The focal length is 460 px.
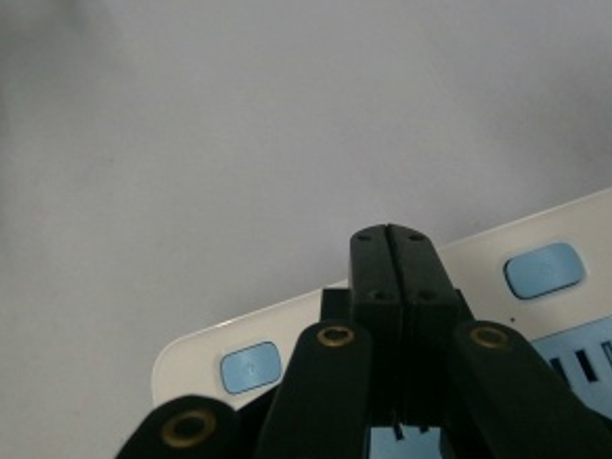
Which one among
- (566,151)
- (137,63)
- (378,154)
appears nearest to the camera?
(566,151)

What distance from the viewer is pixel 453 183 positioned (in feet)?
0.518

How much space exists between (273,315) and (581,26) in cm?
15.1

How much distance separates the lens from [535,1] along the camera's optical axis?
0.168 metres

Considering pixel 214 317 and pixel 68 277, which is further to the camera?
pixel 68 277

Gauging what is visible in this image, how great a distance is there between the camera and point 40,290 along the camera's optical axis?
0.666 ft

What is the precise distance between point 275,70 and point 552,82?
0.111 meters

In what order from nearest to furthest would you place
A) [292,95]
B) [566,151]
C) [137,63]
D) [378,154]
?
[566,151], [378,154], [292,95], [137,63]

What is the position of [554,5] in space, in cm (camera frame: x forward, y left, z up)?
(16.5, -9.4, 8.5)

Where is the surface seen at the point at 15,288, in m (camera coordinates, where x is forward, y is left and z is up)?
(0.208, 0.126, -0.026)

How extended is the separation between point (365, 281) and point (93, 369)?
0.476ft

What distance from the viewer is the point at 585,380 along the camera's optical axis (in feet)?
0.340

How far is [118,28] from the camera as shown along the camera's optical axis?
0.239m

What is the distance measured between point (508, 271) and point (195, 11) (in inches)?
7.57

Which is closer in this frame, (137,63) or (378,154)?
(378,154)

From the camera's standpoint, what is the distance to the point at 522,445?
0.047m

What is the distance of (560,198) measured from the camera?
14.4 cm

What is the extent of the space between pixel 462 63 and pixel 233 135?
0.096 m

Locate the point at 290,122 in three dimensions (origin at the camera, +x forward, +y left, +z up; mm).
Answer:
(188, 6, 44)

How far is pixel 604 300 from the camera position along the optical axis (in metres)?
0.107

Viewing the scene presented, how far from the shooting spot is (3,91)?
25.2cm

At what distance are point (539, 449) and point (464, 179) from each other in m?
0.121

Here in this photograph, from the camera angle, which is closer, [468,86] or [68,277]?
[468,86]
